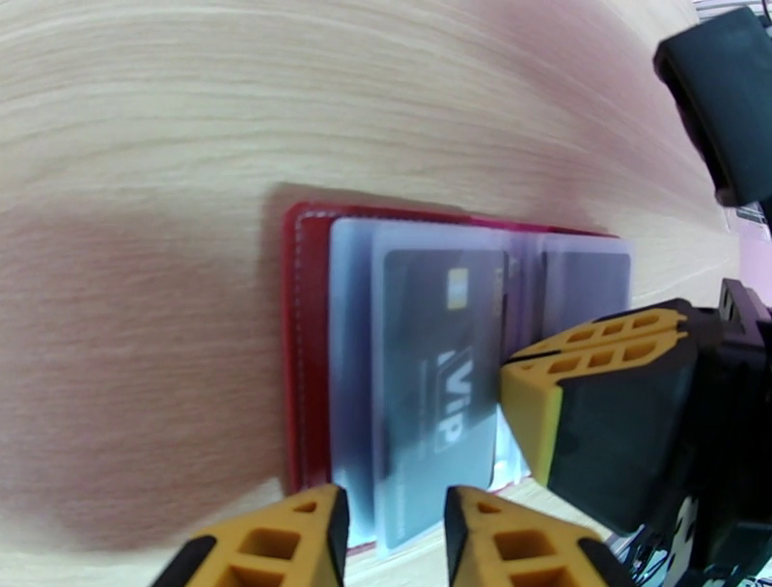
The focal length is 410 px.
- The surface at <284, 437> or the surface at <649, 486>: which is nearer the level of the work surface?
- the surface at <284, 437>
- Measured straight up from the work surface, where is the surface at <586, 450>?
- roughly 0.048 metres
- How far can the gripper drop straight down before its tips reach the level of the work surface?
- roughly 0.026 metres
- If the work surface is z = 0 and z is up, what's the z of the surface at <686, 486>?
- roughly 0.077 metres
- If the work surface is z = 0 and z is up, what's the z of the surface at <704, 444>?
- roughly 0.078 metres
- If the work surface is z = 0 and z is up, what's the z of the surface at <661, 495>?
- roughly 0.070 metres
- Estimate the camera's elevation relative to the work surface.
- roughly 0.097 metres
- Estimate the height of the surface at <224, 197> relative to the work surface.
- roughly 0.000 metres
